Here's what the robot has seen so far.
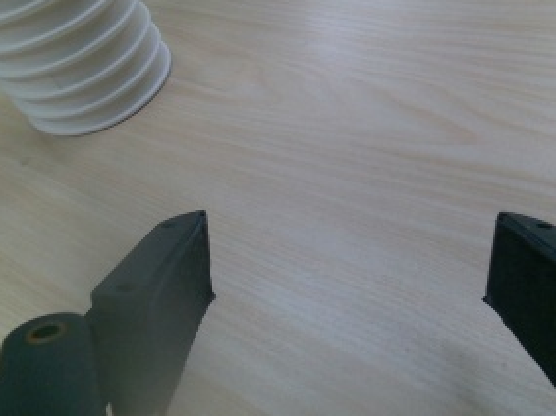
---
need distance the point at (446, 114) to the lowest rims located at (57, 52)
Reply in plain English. The real-world distance between the point at (446, 114) and the lowest rims located at (57, 52) is approximately 7.0 inches.
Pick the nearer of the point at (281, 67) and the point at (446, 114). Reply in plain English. Of the two, the point at (281, 67) and the point at (446, 114), the one nearest the camera is the point at (446, 114).
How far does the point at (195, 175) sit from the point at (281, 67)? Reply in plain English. The straight-line distance between the point at (281, 67) and the point at (195, 175) is 3.1 inches.
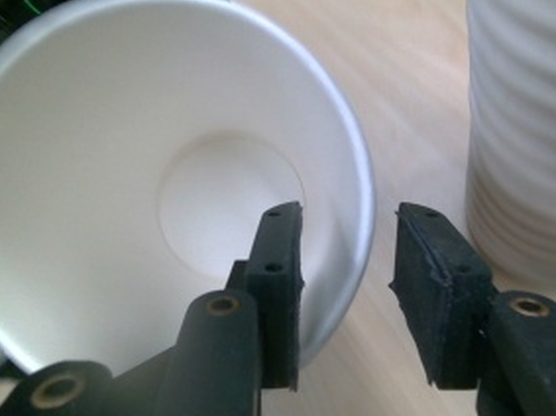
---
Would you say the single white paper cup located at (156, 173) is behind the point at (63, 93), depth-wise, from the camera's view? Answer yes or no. Yes
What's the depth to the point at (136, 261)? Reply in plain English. The distance between the camera and the point at (136, 261) comes out to 6.6 inches.
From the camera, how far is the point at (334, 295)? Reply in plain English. The camera depth at the point at (334, 295) is 4.2 inches.
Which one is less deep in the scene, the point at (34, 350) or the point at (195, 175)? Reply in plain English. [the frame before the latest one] Looking at the point at (34, 350) and the point at (195, 175), the camera sits closer to the point at (34, 350).
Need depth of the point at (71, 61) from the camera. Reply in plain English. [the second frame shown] The distance from the camera to the point at (71, 61) is 5.3 inches.
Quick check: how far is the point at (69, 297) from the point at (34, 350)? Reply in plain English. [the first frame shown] distance from the point at (69, 297) to the point at (34, 350) is roughly 4.9 inches
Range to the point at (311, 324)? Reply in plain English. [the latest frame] The point at (311, 324) has a depth from the camera of 4.3 inches.
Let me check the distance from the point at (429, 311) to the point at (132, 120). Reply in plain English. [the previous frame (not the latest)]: The point at (429, 311) and the point at (132, 120) sit about 7.0 inches from each other.
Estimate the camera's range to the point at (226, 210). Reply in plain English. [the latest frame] The z-distance from the camera to the point at (226, 210) is 7.1 inches.
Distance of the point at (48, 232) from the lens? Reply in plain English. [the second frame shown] The distance from the camera to the point at (48, 232) is 5.6 inches.
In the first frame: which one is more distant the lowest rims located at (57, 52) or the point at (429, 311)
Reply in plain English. Comparing the lowest rims located at (57, 52) with the point at (429, 311), the object at greater depth is the lowest rims located at (57, 52).
